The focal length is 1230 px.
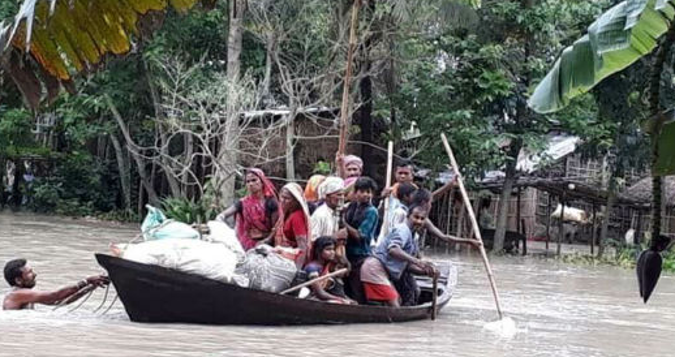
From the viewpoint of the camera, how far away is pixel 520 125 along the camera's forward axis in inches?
846

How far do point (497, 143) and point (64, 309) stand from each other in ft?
36.5

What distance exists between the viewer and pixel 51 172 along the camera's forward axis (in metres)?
27.3

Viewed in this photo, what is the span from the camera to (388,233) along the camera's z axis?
10.5 m

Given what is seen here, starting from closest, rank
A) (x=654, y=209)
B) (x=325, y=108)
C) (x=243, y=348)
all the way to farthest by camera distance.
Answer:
1. (x=654, y=209)
2. (x=243, y=348)
3. (x=325, y=108)

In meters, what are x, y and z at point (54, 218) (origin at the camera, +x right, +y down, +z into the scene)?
(-5.75, 0.81, 25.05)

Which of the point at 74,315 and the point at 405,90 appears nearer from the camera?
the point at 74,315

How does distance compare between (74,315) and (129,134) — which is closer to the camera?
(74,315)

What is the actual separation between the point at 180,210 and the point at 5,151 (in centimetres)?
556

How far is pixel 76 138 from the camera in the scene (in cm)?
2354

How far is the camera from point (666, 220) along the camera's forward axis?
2668 centimetres

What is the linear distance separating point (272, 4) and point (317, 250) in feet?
32.0

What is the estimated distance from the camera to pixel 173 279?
966cm

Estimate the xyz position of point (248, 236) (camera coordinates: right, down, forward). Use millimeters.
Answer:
(-776, 504, 10716)

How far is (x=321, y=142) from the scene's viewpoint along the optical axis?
72.4ft

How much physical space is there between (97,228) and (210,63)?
412 cm

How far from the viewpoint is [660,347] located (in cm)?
1139

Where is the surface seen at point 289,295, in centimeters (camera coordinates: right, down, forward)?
(-39, 97, 1024)

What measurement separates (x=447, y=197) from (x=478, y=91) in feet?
12.8

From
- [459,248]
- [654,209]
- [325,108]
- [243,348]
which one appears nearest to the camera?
[654,209]

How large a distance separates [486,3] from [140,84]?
20.7 feet

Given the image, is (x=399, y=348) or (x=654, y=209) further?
(x=399, y=348)

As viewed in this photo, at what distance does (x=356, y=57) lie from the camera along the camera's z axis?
1986cm
